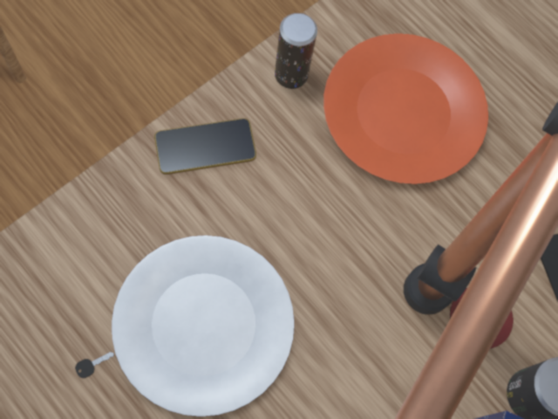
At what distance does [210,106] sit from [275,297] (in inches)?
12.36

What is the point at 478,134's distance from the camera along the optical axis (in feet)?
3.816

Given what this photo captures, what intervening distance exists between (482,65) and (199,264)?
0.553m

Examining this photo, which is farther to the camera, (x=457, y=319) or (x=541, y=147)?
(x=541, y=147)

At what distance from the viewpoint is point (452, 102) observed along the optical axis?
1192mm

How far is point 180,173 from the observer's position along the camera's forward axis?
1129mm

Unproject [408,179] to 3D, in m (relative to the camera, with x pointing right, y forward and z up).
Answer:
(0.191, 1.130, 0.044)

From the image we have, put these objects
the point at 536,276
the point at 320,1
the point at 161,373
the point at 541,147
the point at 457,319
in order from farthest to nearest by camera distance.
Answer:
the point at 320,1, the point at 536,276, the point at 161,373, the point at 541,147, the point at 457,319

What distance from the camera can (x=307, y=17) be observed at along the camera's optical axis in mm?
1076

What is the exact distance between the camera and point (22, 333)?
40.86 inches

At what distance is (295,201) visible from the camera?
112.7 cm

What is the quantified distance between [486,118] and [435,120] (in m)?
0.076

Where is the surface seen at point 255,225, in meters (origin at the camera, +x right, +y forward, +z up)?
(-0.033, 1.110, -0.023)

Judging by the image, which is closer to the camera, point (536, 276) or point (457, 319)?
point (457, 319)

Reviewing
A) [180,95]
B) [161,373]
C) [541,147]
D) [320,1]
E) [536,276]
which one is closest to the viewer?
[541,147]

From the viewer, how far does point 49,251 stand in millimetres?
1077

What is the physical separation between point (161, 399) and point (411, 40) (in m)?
0.662

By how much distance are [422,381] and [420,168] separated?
556 mm

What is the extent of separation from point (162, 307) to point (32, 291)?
0.181m

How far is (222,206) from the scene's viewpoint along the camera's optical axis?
1.117m

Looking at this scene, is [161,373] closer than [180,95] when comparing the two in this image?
Yes

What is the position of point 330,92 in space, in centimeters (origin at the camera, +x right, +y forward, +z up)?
(7.9, 117.1, 17.9)

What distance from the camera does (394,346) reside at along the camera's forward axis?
3.494 feet
